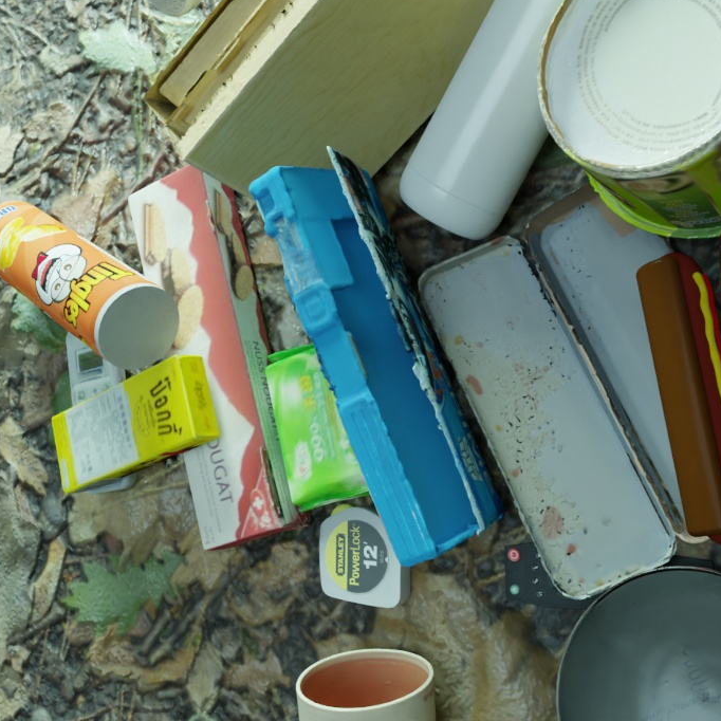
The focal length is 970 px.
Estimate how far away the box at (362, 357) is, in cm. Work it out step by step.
Edges: (301, 166), (454, 547)
Physical size across the view: about 24.7 cm
Size in pixels = sqrt((454 - 301)^2 + (547 - 166)^2) = 411 px
Distance = focal length * physical size / size in pixels = 970 * 24.7 / 411 = 58.3 cm
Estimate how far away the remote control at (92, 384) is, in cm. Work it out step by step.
Edges: (79, 338), (95, 493)
Physical size across the view: about 12.2 cm
Size in pixels = sqrt((95 - 79)^2 + (493 - 338)^2) = 156 px
Distance = focal length * physical size / size in pixels = 970 * 12.2 / 156 = 75.9 cm
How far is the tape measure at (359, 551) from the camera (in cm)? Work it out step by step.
Edges: (364, 508), (364, 605)
Physical size across the view: about 6.5 cm
Size in pixels = 605 - 508 = 97 px
Distance = focal length * physical size / size in pixels = 970 * 6.5 / 97 = 65.0 cm
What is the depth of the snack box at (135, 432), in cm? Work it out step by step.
Edges: (56, 451), (210, 392)
Physical size across the view: about 11.8 cm
Size in pixels = sqrt((210 - 56)^2 + (451 - 392)^2) = 165 px
Distance = focal length * physical size / size in pixels = 970 * 11.8 / 165 = 69.4 cm
